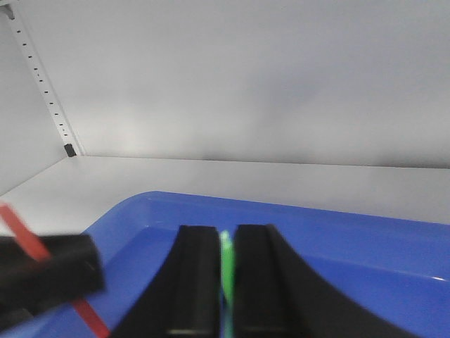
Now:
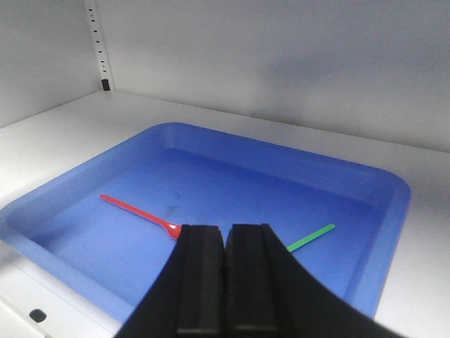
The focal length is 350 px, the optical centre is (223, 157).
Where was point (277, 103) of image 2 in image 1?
[273, 140]
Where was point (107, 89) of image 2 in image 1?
[73, 154]
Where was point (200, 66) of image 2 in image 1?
[171, 111]
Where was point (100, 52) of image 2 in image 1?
[56, 114]
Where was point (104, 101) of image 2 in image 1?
[70, 170]
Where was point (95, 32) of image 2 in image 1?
[46, 93]
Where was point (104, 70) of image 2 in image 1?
[65, 133]
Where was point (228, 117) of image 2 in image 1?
[217, 167]
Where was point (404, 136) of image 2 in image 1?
[448, 157]
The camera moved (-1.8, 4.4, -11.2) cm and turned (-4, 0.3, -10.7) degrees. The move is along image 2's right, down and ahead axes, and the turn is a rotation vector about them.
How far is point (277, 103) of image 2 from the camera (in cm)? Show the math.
Match in image 1: (273, 140)
Lens distortion: small
Without the rotation = (273, 140) rotated by (4, -0.3, 10.7) degrees = (276, 125)
Disparity in y = 125 - 103 = 22 px
Pixels from centre = 125 - 157 = -32 px
Depth = (focal length * move down - pixels from centre * move ahead) / disparity = (350 * 4.4 - (-32) * (-11.2)) / 22 = (1540 - 358.4) / 22 = 1181.6 / 22 = 53.7 cm
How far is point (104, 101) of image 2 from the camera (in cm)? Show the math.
Match in image 1: (70, 170)
Lens distortion: small
Without the rotation = (70, 170) rotated by (4, -0.3, 10.7) degrees = (70, 117)
Disparity in x = 70 - 104 = -34 px
Pixels from centre = 70 - 223 = -153 px
Depth = (focal length * move right - pixels from centre * move ahead) / disparity = (350 * (-1.8) - (-153) * (-11.2)) / (-34) = (-630 - 1713.6) / (-34) = -2343.6 / (-34) = 68.9 cm
